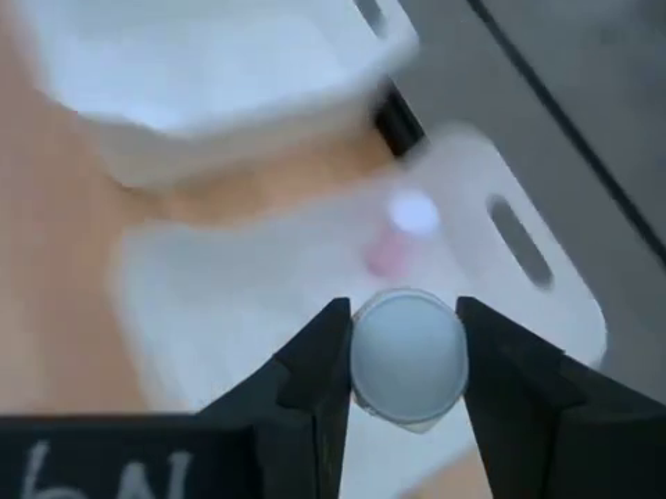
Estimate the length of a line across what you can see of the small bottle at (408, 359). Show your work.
Physical size: about 2.8 cm
Edge pixels: (408, 289), (408, 430)
Size in the image = 430 - 289 = 141 px
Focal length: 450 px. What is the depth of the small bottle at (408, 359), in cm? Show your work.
Distance from the camera = focal length * physical size / size in the image = 450 * 2.8 / 141 = 8.9 cm
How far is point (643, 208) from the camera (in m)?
1.527
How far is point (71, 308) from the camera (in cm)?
23.2
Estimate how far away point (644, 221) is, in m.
1.509
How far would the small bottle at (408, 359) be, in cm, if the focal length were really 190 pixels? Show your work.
Distance from the camera = focal length * physical size / size in the image = 190 * 2.8 / 141 = 3.8 cm
